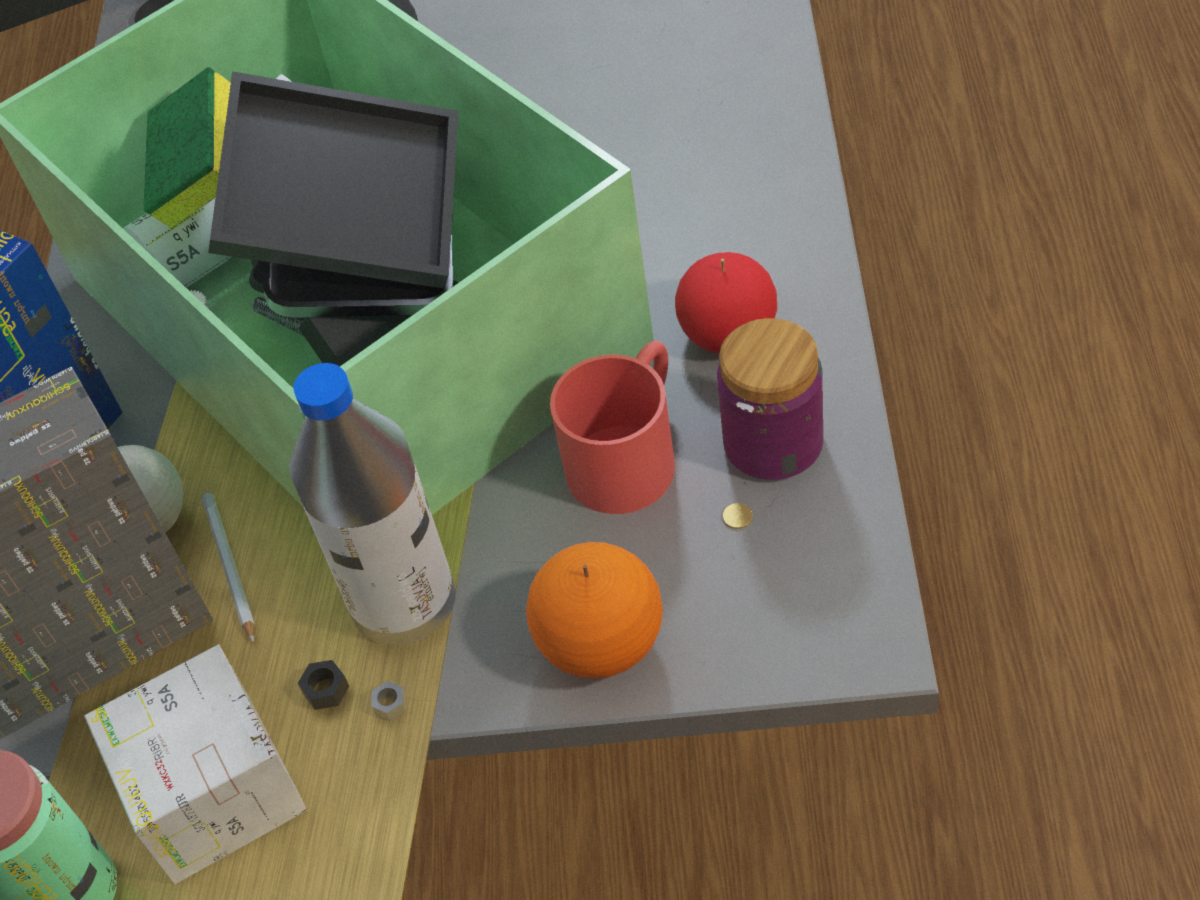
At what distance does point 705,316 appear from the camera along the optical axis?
1152 mm

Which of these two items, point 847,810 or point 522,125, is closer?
point 522,125

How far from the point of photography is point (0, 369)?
3.622 ft

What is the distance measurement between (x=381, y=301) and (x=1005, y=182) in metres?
1.412

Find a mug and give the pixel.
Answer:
[615, 413]

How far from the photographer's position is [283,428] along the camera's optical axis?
105.4 centimetres

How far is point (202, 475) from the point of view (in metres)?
1.181

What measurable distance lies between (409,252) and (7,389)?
0.915 ft

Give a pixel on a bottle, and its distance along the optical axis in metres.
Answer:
[369,512], 0.968 metres

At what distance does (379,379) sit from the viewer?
102.1 centimetres

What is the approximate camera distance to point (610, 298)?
1136mm

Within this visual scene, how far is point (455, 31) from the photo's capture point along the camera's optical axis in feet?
4.750

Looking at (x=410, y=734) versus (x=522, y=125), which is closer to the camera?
(x=410, y=734)

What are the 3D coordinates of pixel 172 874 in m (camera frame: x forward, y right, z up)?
(0.987, -0.247, -0.246)

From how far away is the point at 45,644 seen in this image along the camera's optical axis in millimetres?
1034

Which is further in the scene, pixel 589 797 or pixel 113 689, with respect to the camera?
pixel 589 797

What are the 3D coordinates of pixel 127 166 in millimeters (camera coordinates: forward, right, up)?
(1282, -355, 213)

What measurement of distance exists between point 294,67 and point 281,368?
0.264 metres

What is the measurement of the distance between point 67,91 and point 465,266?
0.307 m
